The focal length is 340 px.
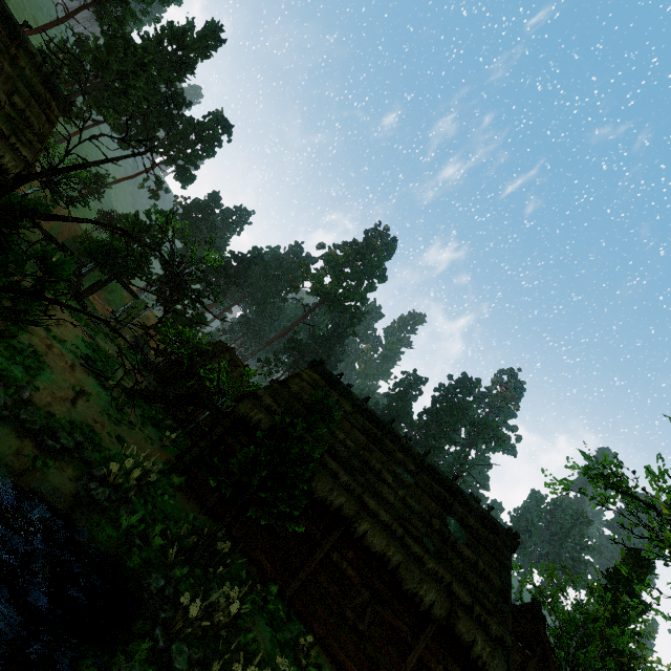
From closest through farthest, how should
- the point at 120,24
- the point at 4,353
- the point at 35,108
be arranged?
the point at 4,353, the point at 35,108, the point at 120,24

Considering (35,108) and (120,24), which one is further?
(120,24)

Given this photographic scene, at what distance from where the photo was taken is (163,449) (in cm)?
1349

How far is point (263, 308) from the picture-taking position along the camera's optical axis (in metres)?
75.6

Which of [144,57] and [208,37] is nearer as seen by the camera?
[144,57]

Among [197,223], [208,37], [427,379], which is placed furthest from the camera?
[427,379]

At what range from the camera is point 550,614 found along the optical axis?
2967 cm

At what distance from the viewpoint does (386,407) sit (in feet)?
239

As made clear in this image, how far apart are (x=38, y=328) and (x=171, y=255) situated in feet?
89.2

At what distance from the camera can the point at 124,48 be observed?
43.2m

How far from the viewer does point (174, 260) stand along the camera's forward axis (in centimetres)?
3762

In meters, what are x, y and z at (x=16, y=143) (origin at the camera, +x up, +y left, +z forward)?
(8.77, 14.56, 15.30)

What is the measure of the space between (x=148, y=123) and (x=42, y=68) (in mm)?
41987

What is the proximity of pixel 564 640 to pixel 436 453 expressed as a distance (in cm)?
4715

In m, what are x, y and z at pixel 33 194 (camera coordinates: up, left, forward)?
(16.25, 34.85, 38.66)

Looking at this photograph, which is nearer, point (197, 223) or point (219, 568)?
point (219, 568)

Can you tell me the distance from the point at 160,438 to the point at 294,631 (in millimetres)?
8576

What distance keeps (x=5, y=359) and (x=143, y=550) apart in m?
6.63

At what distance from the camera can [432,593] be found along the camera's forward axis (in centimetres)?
1085

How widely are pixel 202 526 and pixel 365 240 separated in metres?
72.9

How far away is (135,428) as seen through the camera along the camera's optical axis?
12961mm

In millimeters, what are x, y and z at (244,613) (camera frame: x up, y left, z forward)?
(-7681, 2503, 9258)

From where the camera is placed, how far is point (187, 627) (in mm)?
7332
